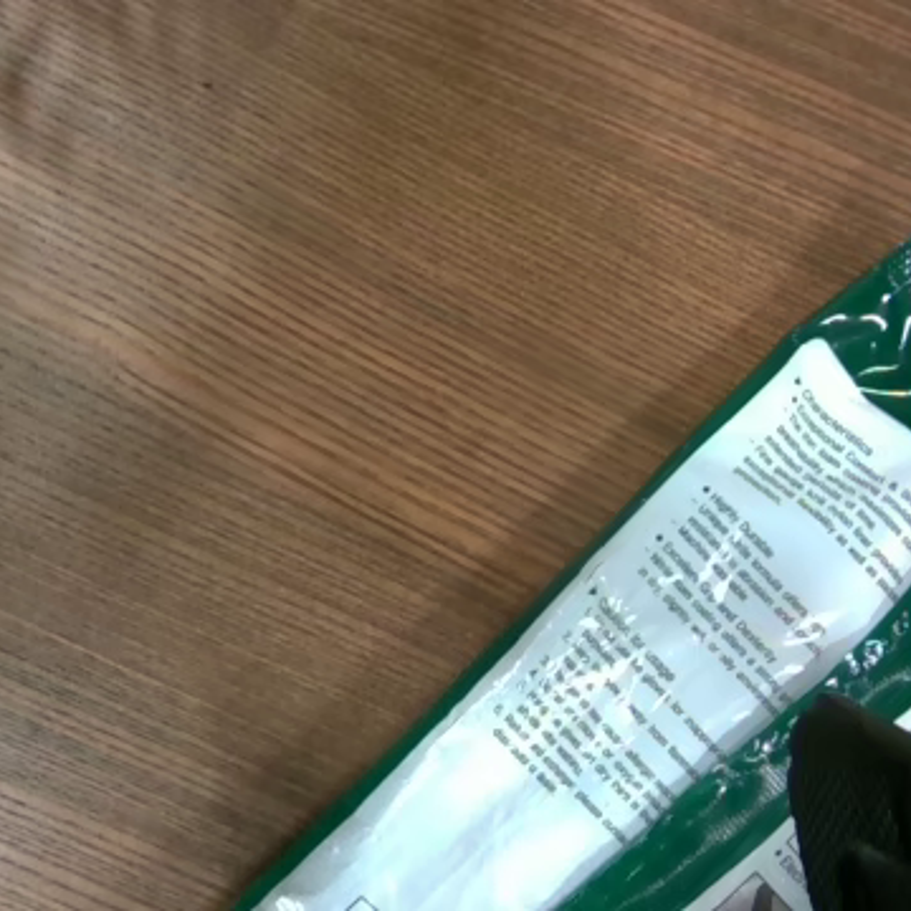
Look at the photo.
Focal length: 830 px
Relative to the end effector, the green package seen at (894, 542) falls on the right.
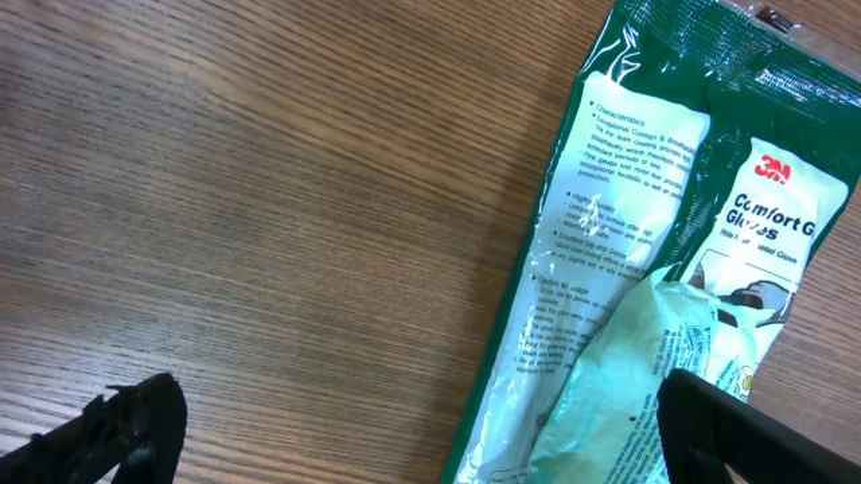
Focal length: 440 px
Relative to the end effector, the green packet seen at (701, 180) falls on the right.
